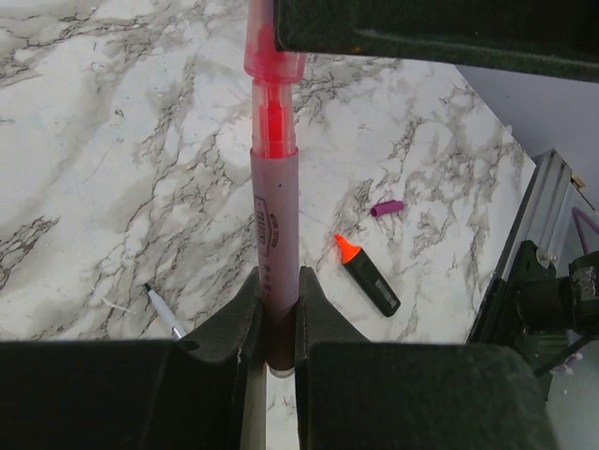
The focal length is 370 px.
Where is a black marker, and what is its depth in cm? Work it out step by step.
Pixel: (357, 262)
Endpoints: (336, 236), (395, 310)
Apparent span = sqrt((395 - 336)^2 + (310 - 236)^2) = 95 px
Actual span: about 9.7 cm
Depth = focal length * actual span / apparent span = 370 * 9.7 / 95 = 37.8 cm
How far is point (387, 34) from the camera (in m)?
0.064
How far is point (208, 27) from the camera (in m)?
0.373
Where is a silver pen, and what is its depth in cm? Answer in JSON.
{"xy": [167, 318], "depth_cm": 27.8}
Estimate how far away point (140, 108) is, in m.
0.317
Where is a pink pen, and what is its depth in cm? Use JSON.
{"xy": [275, 70], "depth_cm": 7.1}
